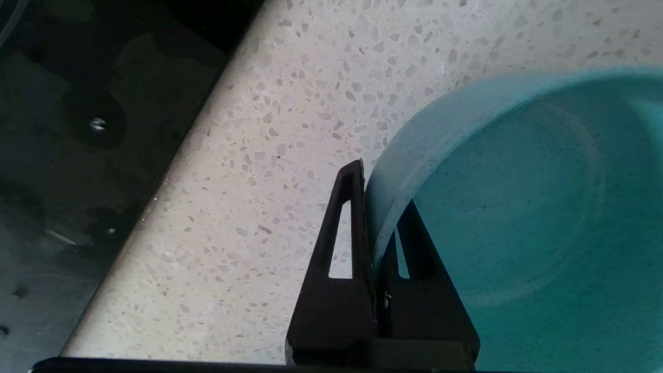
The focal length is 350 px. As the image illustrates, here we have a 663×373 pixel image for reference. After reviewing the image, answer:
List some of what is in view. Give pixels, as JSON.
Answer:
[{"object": "bowl", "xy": [523, 217]}]

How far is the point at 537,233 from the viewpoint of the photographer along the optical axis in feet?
0.54

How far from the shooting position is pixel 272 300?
16.4 centimetres

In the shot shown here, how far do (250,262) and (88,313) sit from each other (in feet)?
0.27

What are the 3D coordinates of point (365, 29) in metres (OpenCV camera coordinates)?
(0.013, -0.059, 0.130)

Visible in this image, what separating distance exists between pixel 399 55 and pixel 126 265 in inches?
5.83

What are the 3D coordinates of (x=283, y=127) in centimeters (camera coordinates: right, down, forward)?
(-1.9, -2.3, 13.7)

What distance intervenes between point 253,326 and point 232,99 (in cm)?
10.8

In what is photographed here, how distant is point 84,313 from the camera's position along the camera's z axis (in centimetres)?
16.0

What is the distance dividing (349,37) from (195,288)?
12.8 centimetres

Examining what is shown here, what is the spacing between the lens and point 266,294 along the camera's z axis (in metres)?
0.16

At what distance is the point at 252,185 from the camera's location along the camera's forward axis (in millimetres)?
145

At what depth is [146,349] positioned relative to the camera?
0.17 metres

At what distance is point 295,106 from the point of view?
0.443 feet

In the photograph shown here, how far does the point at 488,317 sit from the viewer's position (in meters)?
0.17
